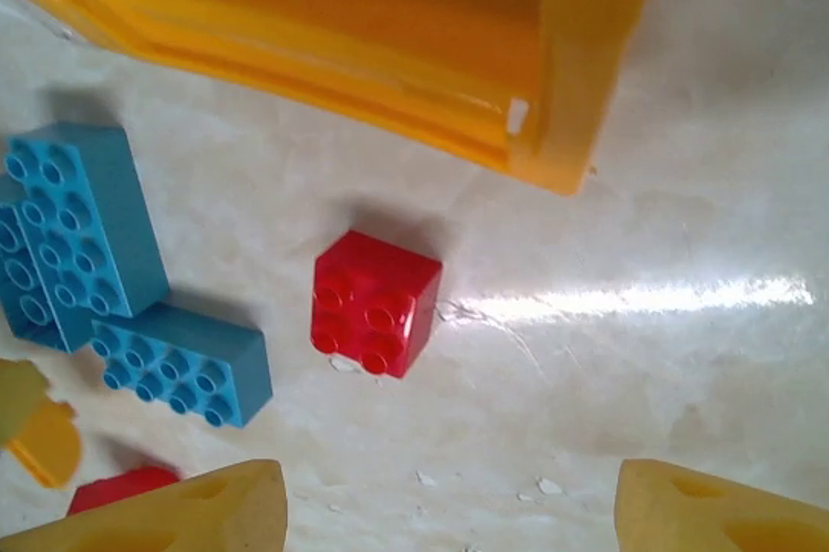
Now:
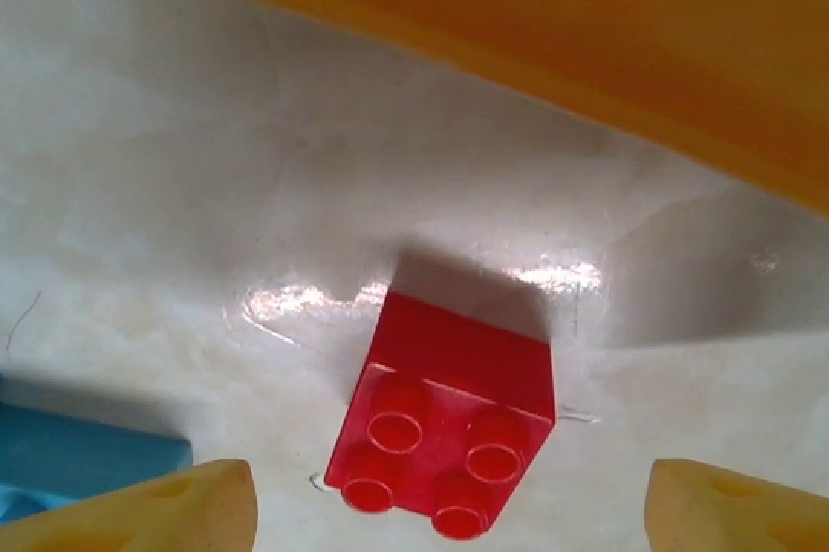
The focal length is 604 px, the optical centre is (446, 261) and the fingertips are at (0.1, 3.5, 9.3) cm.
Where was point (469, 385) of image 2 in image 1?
[373, 275]
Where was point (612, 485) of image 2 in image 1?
[508, 373]
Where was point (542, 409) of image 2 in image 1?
[414, 291]
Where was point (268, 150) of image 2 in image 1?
[276, 151]
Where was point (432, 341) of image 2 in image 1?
[362, 254]
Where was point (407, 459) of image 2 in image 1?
[344, 321]
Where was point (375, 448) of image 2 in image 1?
[321, 309]
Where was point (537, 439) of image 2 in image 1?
[404, 306]
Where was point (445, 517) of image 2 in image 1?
[366, 359]
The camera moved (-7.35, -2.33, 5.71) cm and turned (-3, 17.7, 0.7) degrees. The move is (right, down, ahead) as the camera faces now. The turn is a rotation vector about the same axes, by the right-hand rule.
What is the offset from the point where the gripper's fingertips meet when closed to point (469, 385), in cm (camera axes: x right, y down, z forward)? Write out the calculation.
Match in image 1: (373, 275)
Lens distortion: small
With the camera's turn undone = (373, 275) rotated by (3, -17.7, -0.7) degrees = (170, 245)
Disparity in x = 170 - 469 = -299 px
Pixels from centre = 170 - 446 = -276 px
Depth = (focal length * move right - pixels from centre * move ahead) / disparity = (604 * (-7.35) - (-276) * 5.71) / (-299) = (-4439.4 - (-1575.96)) / (-299) = -2863.44 / (-299) = 9.6 cm
Right of the camera = (x - centre x) * depth / focal length = (469 - 446) * 9.6 / 604 = 0.4 cm
Down from the camera = (y - centre y) * depth / focal length = (385 - 261) * 9.6 / 604 = 2.0 cm
Offset = (right, down, depth) - fingertips = (0.4, 2.0, 9.6) - (0.1, 3.5, 9.3) = (0.3, -1.5, 0.3) cm
Between the fingers? maybe
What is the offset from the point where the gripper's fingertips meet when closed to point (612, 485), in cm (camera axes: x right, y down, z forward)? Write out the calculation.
Match in image 1: (508, 373)
Lens distortion: small
With the camera's turn undone = (508, 373) rotated by (3, -17.7, -0.7) degrees = (321, 342)
Disparity in x = 321 - 612 = -291 px
Pixels from centre = 321 - 446 = -125 px
Depth = (focal length * move right - pixels from centre * move ahead) / disparity = (604 * (-7.35) - (-125) * 5.71) / (-291) = (-4439.4 - (-713.75)) / (-291) = -3725.65 / (-291) = 12.8 cm
Right of the camera = (x - centre x) * depth / focal length = (612 - 446) * 12.8 / 604 = 3.5 cm
Down from the camera = (y - centre y) * depth / focal length = (485 - 261) * 12.8 / 604 = 4.7 cm
Offset = (right, down, depth) - fingertips = (3.5, 4.7, 12.8) - (0.1, 3.5, 9.3) = (3.4, 1.2, 3.5) cm
Between the fingers? no
